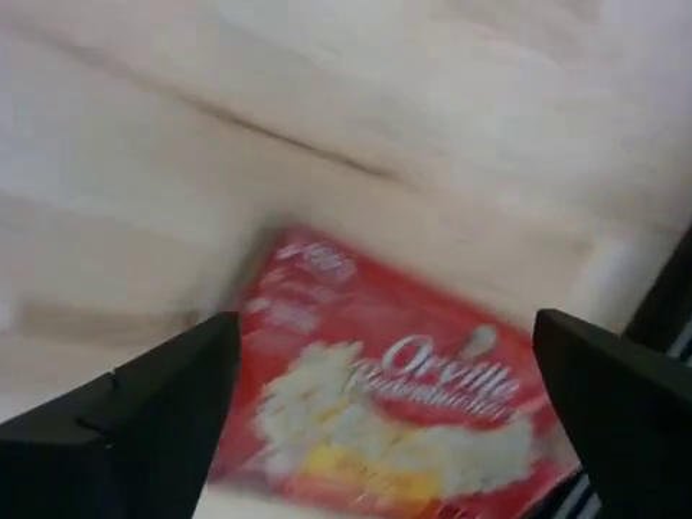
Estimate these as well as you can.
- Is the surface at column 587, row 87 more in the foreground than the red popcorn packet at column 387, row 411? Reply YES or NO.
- YES.
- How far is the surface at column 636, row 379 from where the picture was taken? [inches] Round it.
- 3 inches.
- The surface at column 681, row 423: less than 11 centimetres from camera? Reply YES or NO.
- YES.
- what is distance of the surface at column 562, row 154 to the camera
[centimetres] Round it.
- 17 centimetres.
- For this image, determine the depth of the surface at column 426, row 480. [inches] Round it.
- 8 inches.
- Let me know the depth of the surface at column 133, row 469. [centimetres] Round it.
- 6 centimetres.
